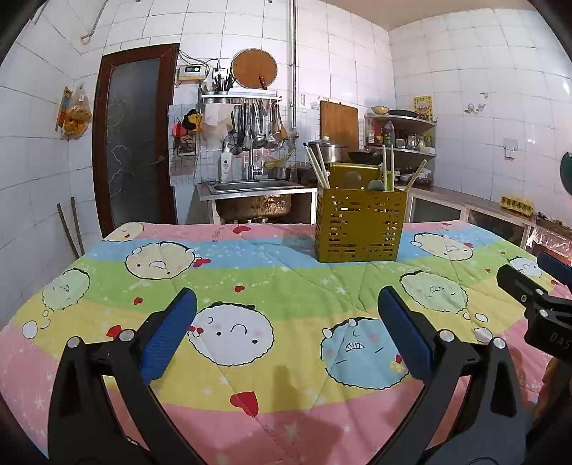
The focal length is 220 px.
Operator: Please compute the straight-line distance between point (x=150, y=156) and point (x=266, y=310). I need it in mm.
Robot: My estimate is 1518 mm.
Operator: Please compute the straight-line distance between point (x=257, y=218) and point (x=163, y=78). I need it in mm.
Robot: My estimate is 1248 mm.
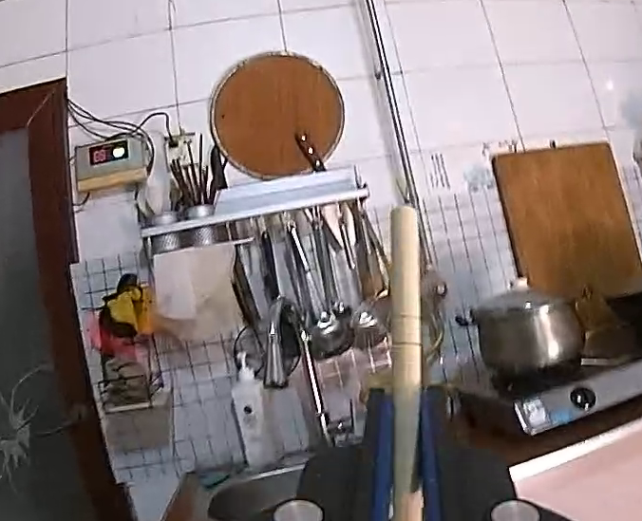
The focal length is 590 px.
Operator: Please compute the straight-line distance between point (x=107, y=258) and point (x=109, y=508). I need it in mm.
Robot: My estimate is 671 mm.
Operator: Please compute the straight-line distance between point (x=340, y=182) and point (x=582, y=436). I need it in mm.
Robot: My estimate is 885 mm.
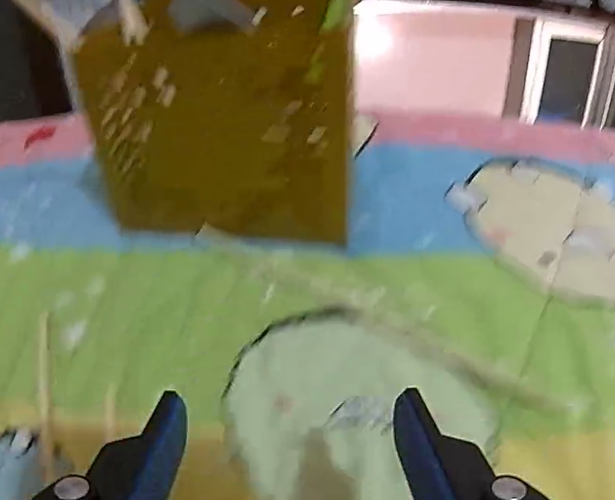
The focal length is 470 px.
Operator: Please compute the straight-line distance between point (x=380, y=363) and point (x=448, y=49). I need it in mm.
Robot: My estimate is 1187 mm.
Operator: Please compute the straight-line distance between point (x=66, y=336) and point (x=602, y=496). I need it in mm.
Robot: My estimate is 262 mm.
